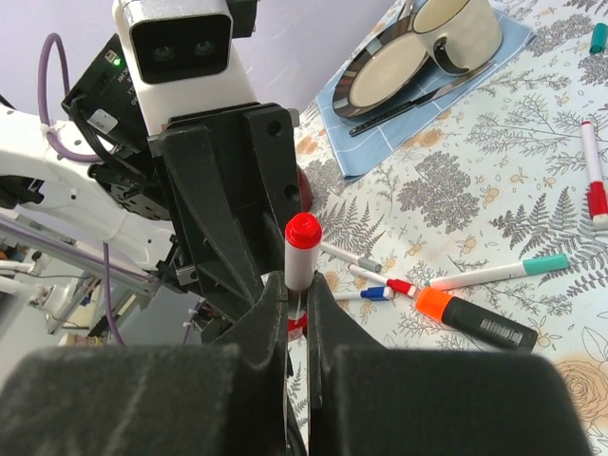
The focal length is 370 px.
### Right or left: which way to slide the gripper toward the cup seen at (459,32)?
right

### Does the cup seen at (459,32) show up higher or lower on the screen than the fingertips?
higher

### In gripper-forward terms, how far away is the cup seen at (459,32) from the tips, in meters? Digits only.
0.395

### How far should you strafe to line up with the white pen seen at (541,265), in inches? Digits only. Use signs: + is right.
+7.7

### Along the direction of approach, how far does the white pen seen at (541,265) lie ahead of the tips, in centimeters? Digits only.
9.4

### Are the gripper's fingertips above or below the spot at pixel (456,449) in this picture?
above

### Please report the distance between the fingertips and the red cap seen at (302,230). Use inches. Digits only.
2.0

